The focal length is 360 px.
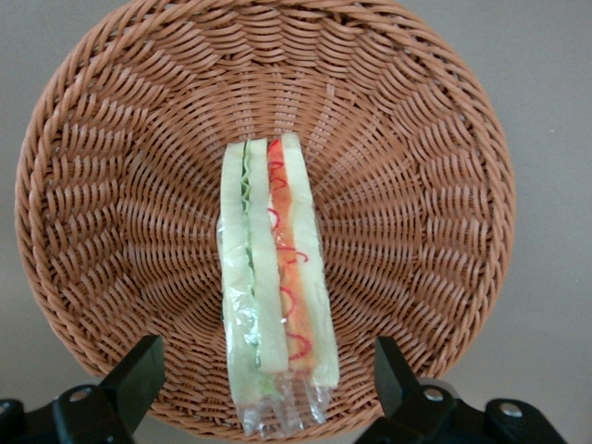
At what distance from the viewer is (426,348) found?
24.6 cm

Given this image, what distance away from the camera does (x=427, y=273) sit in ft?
0.84

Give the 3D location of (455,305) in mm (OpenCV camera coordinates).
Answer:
(104, 52, 236)

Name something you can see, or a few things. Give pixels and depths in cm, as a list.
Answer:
- sandwich (273, 287): 16.6 cm
- basket (111, 184): 24.4 cm

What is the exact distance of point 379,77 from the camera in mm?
213

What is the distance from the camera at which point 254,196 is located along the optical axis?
193mm

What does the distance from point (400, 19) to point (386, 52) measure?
0.02 meters

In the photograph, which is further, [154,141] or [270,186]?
[154,141]

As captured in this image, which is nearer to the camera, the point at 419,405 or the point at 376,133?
the point at 419,405

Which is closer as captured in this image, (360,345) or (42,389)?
(360,345)

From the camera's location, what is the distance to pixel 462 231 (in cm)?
23.1

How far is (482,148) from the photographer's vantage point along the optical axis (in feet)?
0.66

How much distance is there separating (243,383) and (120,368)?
0.05 meters

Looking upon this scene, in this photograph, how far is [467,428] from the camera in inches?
3.85

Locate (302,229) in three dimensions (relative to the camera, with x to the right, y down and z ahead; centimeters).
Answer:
(0.2, 0.2, 18.4)

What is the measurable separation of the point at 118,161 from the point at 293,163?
12.2 cm

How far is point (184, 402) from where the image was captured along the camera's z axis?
0.822 feet

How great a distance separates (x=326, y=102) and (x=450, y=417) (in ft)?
0.63
